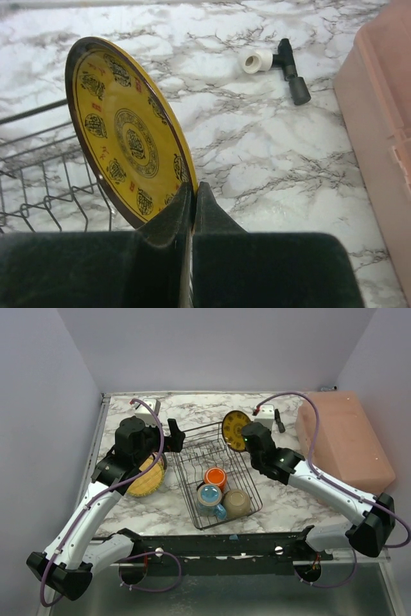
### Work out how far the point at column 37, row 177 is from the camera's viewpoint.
Roughly 384 millimetres.

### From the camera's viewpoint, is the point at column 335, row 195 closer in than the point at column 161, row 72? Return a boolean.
True

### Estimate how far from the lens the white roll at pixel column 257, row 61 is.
Roughly 414 millimetres.

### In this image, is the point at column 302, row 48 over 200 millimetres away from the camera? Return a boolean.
True

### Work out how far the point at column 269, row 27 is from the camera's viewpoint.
Roughly 492 millimetres.

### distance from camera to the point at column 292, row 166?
Roughly 401 millimetres.

